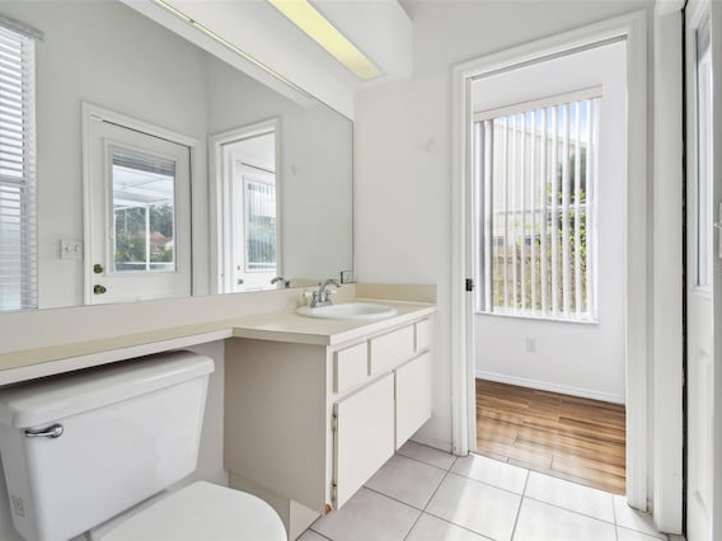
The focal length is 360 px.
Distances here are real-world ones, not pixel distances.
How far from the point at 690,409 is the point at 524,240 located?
5.94ft

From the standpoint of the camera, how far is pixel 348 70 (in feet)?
6.66

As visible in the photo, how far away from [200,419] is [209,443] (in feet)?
1.33

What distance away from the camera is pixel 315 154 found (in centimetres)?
202

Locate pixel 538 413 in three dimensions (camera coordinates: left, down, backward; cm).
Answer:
(-121, 98, -250)

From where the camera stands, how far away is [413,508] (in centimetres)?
155

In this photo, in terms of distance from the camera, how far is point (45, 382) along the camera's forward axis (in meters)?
0.93

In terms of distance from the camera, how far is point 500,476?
70.2 inches

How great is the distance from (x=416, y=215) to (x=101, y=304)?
1.55 meters

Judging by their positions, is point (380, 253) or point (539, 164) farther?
point (539, 164)

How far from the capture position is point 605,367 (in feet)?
8.81

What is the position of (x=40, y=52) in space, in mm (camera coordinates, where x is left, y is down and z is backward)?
(875, -593, -980)

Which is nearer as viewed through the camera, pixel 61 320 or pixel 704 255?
pixel 61 320

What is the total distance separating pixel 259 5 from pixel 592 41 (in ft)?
4.87

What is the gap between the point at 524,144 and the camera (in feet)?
9.89

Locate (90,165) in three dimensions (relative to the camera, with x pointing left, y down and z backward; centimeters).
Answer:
(82, -32, -109)

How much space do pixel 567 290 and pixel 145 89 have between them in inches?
115

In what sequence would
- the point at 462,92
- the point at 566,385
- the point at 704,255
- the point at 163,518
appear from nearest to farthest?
the point at 163,518 → the point at 704,255 → the point at 462,92 → the point at 566,385

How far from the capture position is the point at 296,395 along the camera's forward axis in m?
1.27

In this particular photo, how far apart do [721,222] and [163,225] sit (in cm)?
158

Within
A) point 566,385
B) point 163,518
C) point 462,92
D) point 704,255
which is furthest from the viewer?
point 566,385

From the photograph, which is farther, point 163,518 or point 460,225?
point 460,225

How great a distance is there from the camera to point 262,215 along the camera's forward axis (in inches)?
65.6
